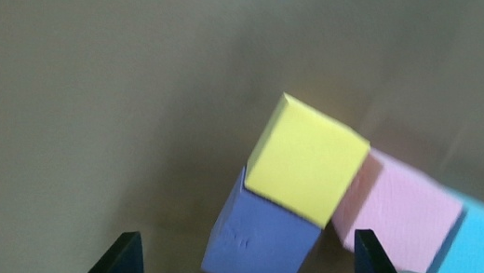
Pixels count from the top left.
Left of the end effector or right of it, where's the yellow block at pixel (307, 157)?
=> Right
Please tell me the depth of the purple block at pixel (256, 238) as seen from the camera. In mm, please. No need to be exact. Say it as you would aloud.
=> Two hundred thirty-six millimetres
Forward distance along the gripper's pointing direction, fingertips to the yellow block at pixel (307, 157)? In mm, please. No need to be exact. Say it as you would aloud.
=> Sixty-seven millimetres
